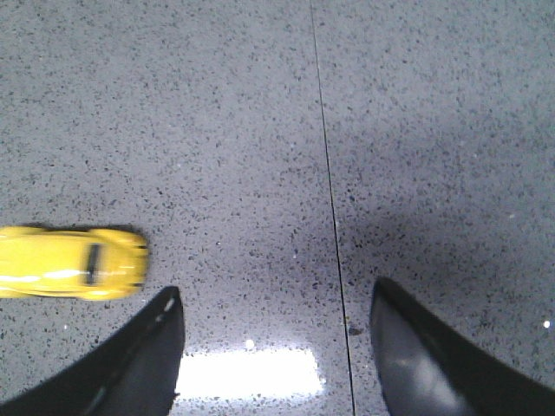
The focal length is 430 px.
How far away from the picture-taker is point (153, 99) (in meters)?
0.317

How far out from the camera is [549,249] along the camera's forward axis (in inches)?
10.53

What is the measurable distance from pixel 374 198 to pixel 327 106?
2.86 inches

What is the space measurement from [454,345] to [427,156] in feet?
0.735

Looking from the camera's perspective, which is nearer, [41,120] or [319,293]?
[319,293]

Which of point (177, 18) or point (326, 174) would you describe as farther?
point (177, 18)

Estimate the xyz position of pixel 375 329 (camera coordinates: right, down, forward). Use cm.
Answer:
(2.6, 3.4, 11.1)

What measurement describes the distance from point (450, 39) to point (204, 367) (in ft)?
0.909

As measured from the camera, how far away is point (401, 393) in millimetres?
93

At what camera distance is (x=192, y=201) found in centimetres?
30.0

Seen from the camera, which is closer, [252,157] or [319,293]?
[319,293]

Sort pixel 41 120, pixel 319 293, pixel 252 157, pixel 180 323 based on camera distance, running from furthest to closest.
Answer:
pixel 41 120, pixel 252 157, pixel 319 293, pixel 180 323

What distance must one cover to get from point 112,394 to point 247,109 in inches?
10.13

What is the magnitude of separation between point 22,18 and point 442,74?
0.324 meters

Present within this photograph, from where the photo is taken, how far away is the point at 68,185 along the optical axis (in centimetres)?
31.3

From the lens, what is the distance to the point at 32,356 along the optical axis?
0.964ft

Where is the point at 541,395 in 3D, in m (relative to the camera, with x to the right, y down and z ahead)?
(0.039, 0.029, 0.063)

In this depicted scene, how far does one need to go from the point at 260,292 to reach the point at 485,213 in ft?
0.504

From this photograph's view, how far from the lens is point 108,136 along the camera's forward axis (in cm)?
31.5

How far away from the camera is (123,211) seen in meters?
0.305

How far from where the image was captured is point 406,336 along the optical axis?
0.290 feet

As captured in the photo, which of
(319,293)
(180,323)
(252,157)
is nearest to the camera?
(180,323)

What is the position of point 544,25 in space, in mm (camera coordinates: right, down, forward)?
(184, -118, 294)
